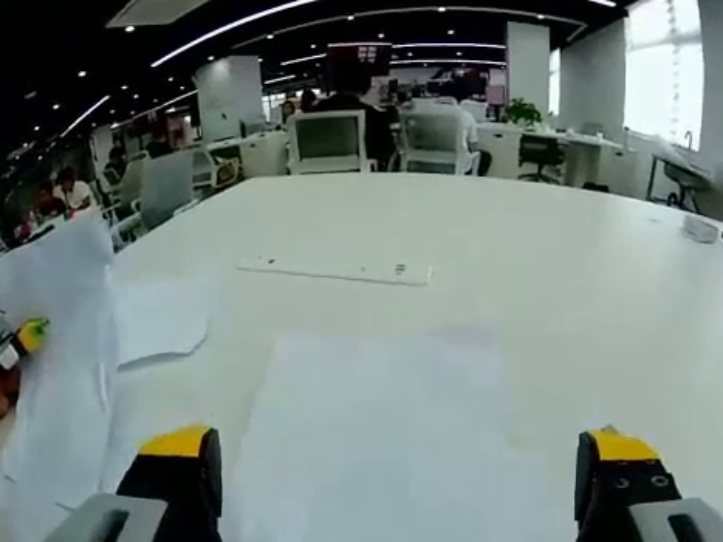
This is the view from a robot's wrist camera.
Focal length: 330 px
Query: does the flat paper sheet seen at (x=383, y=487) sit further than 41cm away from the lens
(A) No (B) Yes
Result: A
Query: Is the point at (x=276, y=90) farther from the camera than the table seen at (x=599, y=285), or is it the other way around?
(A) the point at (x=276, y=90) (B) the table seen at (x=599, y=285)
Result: A
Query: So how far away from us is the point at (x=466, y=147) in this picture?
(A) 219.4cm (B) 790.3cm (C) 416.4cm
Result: A
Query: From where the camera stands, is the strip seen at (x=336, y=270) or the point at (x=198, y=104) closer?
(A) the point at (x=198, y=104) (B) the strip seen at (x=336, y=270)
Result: B
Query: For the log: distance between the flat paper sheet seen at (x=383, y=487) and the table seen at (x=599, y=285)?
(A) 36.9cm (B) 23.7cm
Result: A
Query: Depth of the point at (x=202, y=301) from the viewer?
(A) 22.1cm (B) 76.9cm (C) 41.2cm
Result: C
